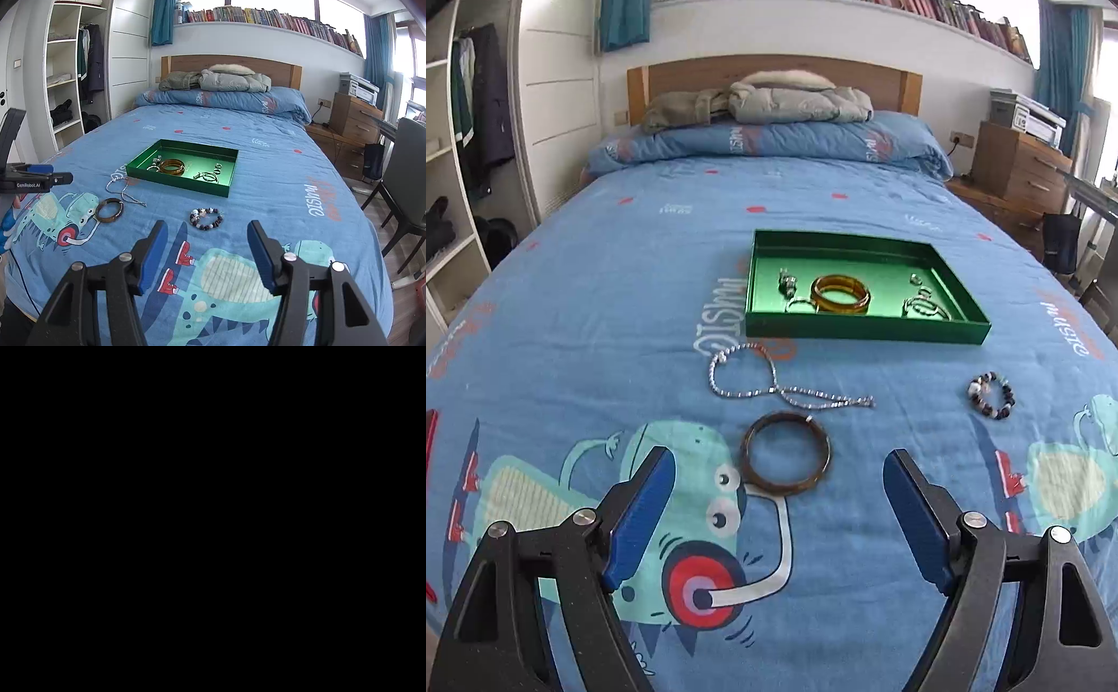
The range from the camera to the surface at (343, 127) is 1.33 meters.
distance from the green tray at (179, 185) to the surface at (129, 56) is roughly 1.82 meters
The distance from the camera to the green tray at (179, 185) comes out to 0.44 meters.
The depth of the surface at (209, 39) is 1.52 meters.
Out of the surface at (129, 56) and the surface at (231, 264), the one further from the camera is the surface at (129, 56).
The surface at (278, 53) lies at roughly 1.44 meters from the camera.
